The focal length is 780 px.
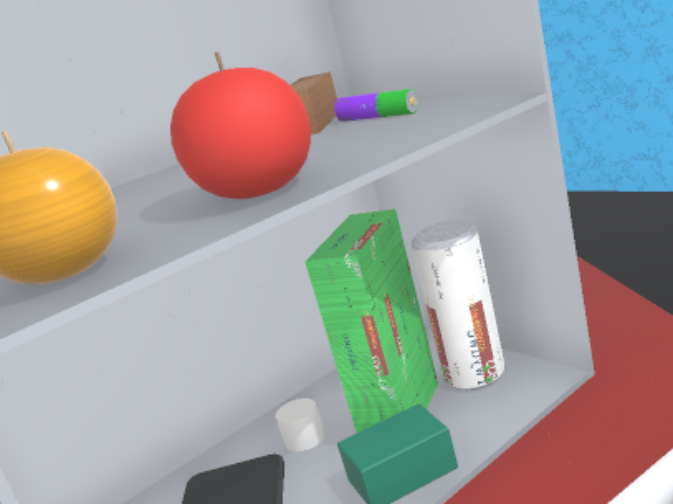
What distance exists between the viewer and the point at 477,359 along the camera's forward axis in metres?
0.616

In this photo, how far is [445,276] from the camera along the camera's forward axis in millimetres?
593

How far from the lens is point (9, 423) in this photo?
0.564 meters

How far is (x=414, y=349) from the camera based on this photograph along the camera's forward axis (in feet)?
1.998

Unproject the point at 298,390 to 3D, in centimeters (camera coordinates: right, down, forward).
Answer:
(-3.3, 12.6, 70.9)

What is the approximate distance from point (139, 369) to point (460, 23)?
35.6 centimetres

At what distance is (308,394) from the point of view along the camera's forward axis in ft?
2.299

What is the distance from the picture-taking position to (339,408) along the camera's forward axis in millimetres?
662

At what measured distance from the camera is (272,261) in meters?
0.676

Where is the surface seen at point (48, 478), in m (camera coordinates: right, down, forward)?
(-0.205, 0.164, 0.584)

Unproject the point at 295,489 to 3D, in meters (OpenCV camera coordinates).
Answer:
(-0.029, 0.175, 0.572)

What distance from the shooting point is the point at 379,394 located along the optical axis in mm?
567

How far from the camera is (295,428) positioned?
0.610 m
